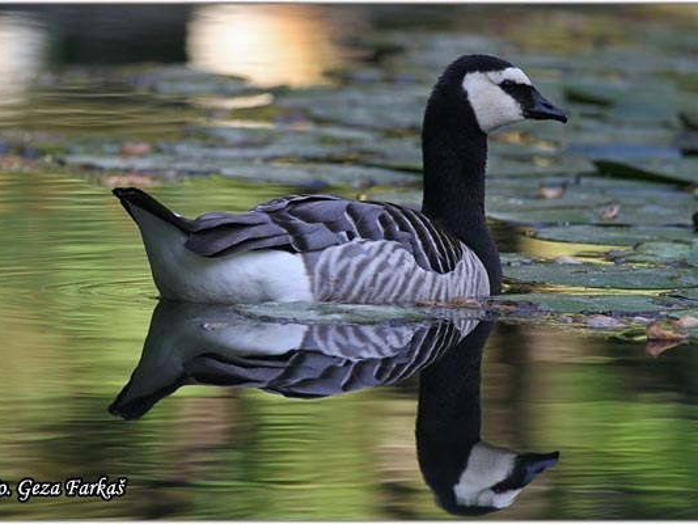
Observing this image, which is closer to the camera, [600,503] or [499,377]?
[600,503]

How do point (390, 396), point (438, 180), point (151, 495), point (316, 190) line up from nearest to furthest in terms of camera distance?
point (151, 495) < point (390, 396) < point (438, 180) < point (316, 190)

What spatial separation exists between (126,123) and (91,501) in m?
18.4

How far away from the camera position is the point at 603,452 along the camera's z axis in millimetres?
11719

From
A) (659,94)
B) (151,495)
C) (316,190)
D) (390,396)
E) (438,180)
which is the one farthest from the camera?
(659,94)

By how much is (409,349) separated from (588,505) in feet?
12.9

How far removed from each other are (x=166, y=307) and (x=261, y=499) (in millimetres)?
5436

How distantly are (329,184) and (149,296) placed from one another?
6939 millimetres

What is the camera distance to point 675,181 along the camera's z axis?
2439cm

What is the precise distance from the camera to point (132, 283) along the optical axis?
56.2 ft

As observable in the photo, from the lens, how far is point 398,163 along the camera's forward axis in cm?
2569

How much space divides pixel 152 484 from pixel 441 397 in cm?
258

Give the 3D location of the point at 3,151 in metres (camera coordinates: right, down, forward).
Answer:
(-2.73, -0.87, 25.70)

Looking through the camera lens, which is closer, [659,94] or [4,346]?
[4,346]

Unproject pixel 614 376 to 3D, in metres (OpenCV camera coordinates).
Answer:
(1.12, 0.48, 13.66)

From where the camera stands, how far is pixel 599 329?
50.0ft

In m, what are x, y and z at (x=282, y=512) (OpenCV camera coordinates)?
(-0.21, 0.79, 10.28)

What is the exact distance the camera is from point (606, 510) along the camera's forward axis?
34.5 ft

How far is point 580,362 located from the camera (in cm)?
1413

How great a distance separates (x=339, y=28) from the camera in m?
46.3

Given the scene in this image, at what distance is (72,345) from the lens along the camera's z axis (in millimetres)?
14421

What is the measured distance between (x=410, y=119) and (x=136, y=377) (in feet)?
55.3

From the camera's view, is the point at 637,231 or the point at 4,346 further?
the point at 637,231
